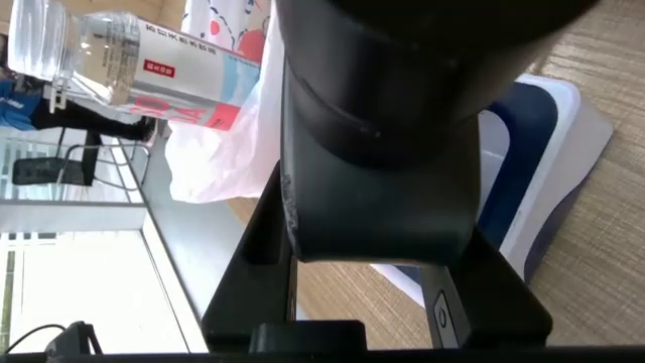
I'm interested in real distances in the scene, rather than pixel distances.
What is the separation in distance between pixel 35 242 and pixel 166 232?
903 millimetres

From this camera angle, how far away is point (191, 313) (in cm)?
197.4

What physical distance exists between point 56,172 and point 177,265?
1.33 meters

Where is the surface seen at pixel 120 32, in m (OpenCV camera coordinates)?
(-0.108, -0.079, 0.174)

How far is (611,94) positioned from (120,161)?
3.47m

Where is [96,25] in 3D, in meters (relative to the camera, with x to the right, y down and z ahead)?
(-0.117, -0.080, 0.169)

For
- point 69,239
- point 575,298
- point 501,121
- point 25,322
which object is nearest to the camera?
point 501,121

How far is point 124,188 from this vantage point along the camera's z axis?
2788 millimetres

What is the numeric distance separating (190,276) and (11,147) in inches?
75.88

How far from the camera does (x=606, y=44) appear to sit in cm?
15.0

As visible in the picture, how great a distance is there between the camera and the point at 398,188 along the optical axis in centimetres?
6.7

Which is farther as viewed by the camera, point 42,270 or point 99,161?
point 99,161

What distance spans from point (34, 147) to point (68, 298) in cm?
134.9

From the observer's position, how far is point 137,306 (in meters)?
2.19

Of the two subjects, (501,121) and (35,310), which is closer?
(501,121)

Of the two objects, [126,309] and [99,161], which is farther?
[99,161]

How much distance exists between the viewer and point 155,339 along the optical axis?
2045mm

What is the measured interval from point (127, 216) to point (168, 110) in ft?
9.29

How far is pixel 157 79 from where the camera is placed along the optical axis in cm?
18.4

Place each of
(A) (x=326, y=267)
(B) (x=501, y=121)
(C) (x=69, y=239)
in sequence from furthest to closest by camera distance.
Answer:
(C) (x=69, y=239) → (A) (x=326, y=267) → (B) (x=501, y=121)

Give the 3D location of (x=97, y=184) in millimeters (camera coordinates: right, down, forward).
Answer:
(-1894, 29, 2742)

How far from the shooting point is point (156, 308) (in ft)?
7.24

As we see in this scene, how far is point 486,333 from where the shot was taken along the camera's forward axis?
0.07 metres
